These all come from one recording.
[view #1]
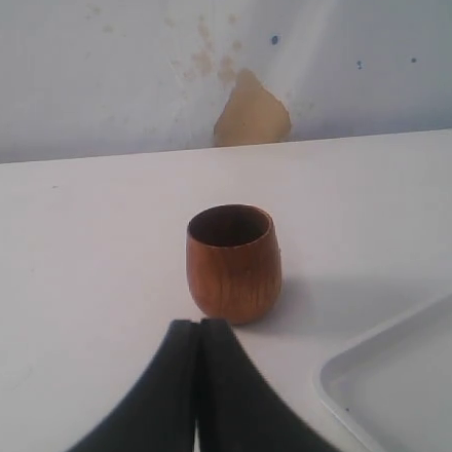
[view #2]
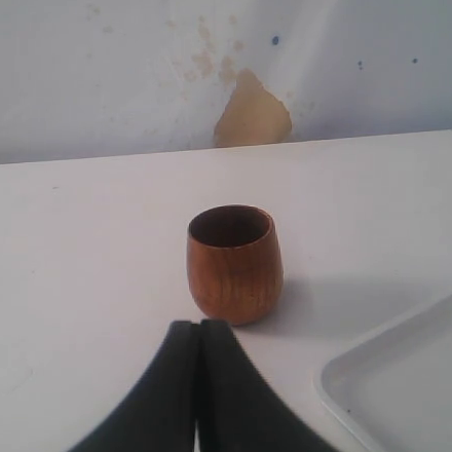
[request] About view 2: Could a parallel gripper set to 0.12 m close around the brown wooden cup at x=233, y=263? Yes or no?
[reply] yes
